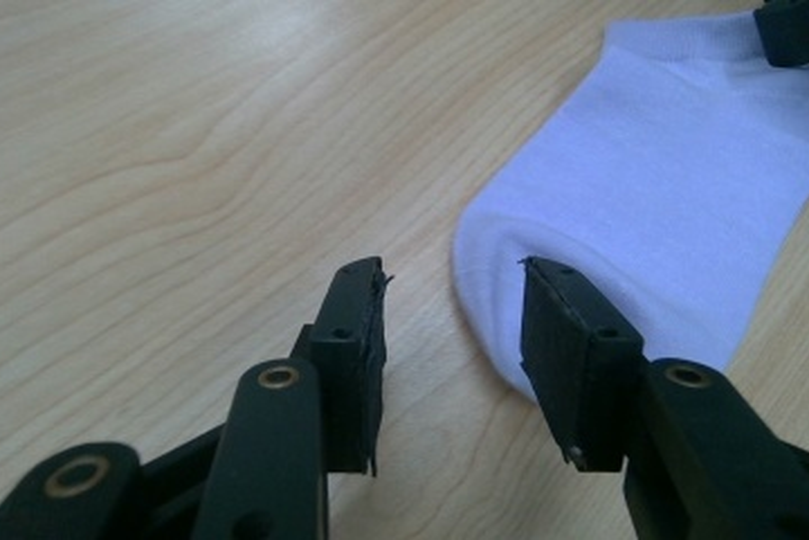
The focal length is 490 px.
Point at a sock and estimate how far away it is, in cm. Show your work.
Position in the image: (655, 187)
Endpoints: (544, 125), (767, 269)
Apparent size = √((767 - 544)² + (269 - 125)²) = 265 px
Actual size ≈ 8.1 cm
Distance = focal length · actual size / apparent size = 490 · 8.1 / 265 = 15.0 cm
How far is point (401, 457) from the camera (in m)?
0.118
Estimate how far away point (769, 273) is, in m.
0.146
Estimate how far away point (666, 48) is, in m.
0.182
